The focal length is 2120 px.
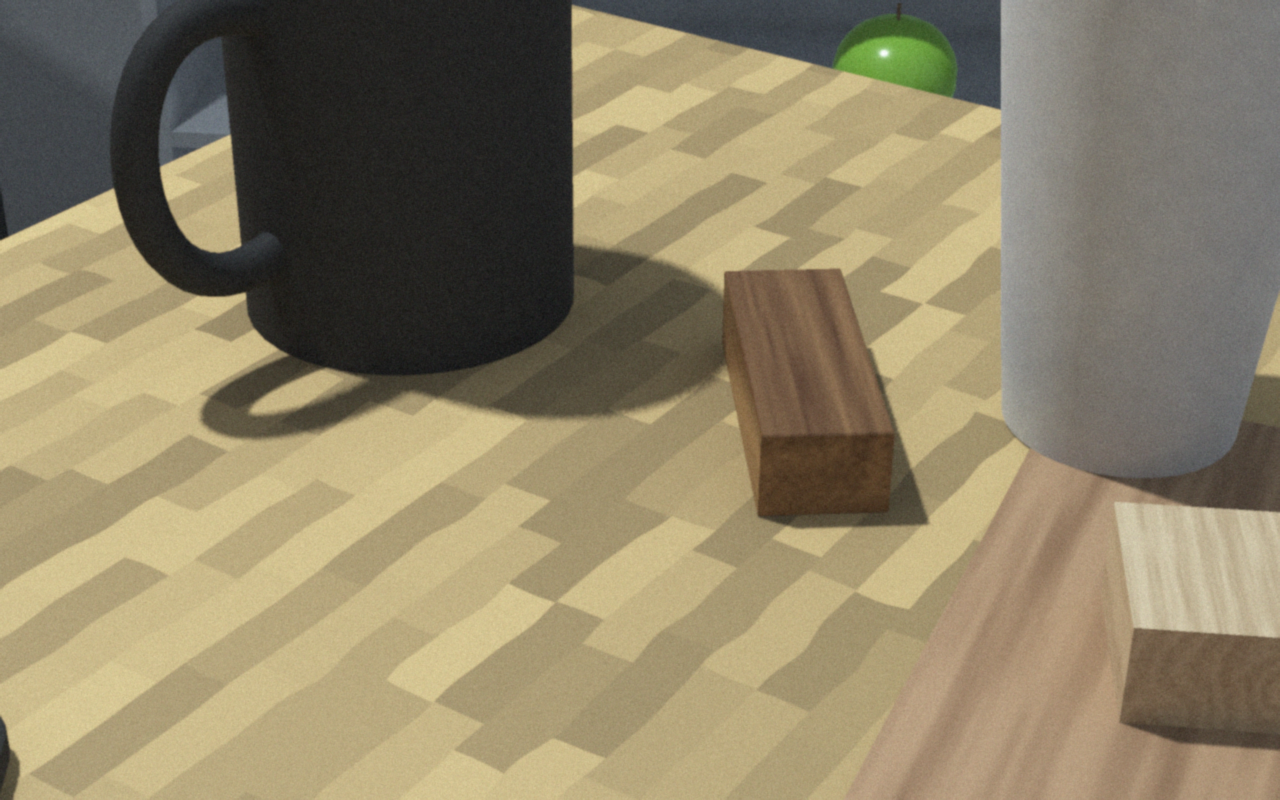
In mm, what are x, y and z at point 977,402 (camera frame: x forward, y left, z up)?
(468, -75, -1)

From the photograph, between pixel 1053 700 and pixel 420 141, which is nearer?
pixel 1053 700

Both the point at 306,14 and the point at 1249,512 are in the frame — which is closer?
the point at 1249,512

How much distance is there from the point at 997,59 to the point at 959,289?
0.936 m

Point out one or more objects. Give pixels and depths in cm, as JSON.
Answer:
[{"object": "mug", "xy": [372, 174], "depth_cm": 45.1}]

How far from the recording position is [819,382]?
1.432 feet

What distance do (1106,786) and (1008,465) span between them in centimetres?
10.3

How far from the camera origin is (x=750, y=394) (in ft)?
1.425

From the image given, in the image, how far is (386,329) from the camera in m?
0.470

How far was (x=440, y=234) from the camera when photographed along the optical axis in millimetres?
460

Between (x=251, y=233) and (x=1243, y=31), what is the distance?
0.725 feet

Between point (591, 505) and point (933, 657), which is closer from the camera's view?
point (933, 657)

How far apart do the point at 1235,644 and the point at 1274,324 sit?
6.30 inches

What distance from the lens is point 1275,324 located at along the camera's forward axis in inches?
19.72

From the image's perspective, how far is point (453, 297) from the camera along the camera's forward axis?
0.469m

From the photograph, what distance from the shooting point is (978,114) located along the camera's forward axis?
610mm

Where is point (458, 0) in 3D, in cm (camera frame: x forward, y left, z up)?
(43.6, 3.7, 8.2)

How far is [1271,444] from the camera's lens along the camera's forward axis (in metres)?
0.453
